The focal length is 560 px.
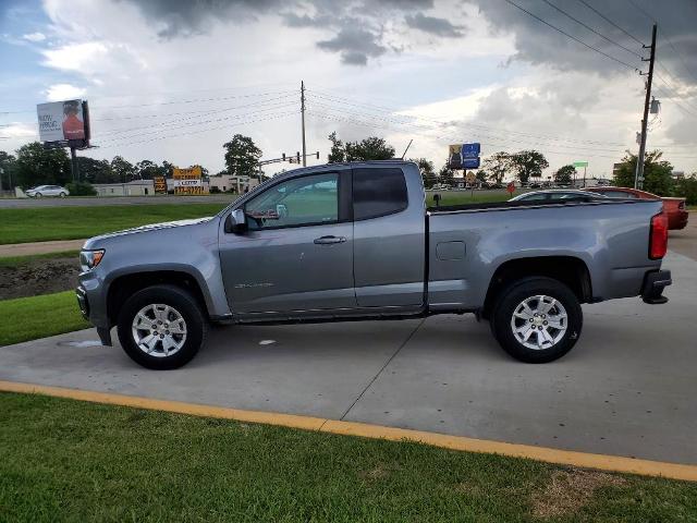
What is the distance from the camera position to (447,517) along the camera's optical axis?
2723 millimetres

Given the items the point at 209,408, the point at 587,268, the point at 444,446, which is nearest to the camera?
the point at 444,446

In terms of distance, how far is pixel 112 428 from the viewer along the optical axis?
152 inches

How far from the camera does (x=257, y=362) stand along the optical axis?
548cm

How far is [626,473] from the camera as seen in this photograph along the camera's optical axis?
3.14m

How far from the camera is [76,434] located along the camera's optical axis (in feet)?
12.3

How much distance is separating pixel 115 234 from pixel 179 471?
291 centimetres

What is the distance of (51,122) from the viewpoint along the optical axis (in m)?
75.7

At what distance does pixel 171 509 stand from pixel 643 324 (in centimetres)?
574

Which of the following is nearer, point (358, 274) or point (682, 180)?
point (358, 274)

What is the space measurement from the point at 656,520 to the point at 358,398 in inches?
88.7

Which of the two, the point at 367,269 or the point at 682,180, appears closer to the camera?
the point at 367,269

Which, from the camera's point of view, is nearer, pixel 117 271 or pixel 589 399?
pixel 589 399

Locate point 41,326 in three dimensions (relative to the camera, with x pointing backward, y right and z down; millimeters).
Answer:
(-6977, -3813, 806)

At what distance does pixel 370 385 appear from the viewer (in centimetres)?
473

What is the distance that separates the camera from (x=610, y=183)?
60.2 metres

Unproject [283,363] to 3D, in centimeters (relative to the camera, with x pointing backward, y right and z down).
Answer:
(-541, -63, 98)

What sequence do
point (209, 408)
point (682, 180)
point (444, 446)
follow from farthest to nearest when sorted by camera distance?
point (682, 180), point (209, 408), point (444, 446)

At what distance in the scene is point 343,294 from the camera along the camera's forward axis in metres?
5.21

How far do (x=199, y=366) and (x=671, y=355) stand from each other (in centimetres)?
451

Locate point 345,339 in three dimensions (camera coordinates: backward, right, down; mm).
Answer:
(-6207, -30, 862)

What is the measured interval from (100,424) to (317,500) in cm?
189

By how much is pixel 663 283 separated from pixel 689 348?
0.98m
